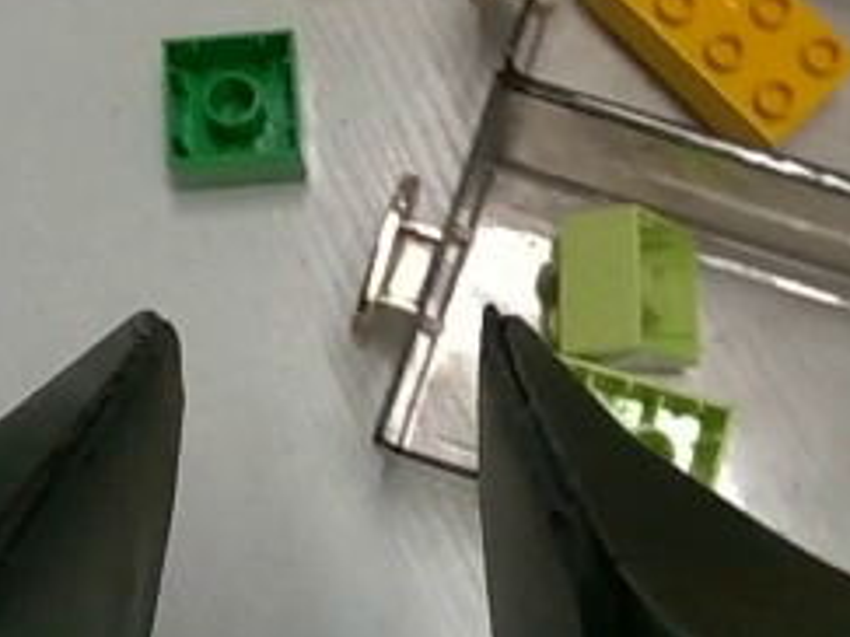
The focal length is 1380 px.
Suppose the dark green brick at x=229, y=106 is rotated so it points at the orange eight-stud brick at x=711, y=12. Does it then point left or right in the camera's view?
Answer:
right
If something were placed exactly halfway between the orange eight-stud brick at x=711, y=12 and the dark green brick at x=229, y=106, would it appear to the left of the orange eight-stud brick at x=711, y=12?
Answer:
yes
